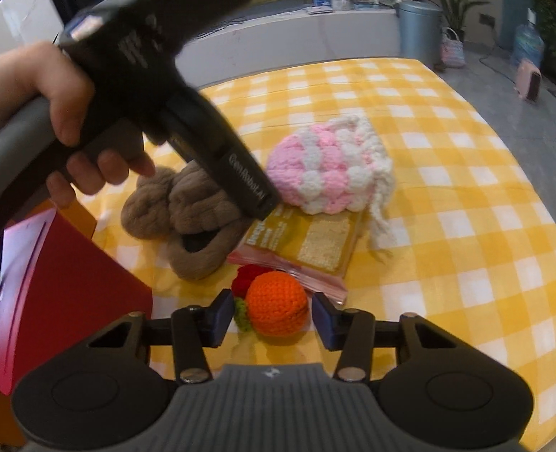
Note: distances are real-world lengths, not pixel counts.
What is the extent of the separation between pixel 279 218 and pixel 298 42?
1.45 m

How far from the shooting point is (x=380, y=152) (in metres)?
0.17

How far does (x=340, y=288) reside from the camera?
0.545 ft

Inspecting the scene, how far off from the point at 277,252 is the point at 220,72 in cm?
153.4

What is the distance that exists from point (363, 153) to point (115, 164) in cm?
15.7

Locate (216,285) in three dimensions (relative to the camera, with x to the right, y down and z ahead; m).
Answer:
(-0.047, 0.045, 0.198)

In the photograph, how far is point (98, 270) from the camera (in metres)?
0.14

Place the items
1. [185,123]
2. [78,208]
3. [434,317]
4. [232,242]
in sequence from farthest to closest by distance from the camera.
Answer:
[78,208] > [232,242] > [434,317] > [185,123]

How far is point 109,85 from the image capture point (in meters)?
0.09

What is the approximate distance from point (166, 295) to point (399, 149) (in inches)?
10.03

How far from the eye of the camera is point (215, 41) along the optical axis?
119.6 cm

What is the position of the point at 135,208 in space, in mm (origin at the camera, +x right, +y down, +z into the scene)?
(-116, -15, 198)

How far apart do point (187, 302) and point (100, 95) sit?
159 mm

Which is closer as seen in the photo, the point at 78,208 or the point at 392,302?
the point at 392,302

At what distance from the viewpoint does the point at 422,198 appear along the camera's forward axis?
20.3 cm

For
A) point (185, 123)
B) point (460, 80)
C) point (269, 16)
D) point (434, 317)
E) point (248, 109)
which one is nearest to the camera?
point (185, 123)

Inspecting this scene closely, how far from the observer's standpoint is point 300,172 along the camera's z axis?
176 millimetres

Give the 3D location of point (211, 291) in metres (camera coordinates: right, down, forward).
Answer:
(-0.050, 0.050, 0.196)

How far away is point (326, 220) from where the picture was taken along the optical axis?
0.606 ft

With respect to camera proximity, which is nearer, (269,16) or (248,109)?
(248,109)

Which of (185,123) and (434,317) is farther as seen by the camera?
(434,317)

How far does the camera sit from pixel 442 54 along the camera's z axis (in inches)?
41.65
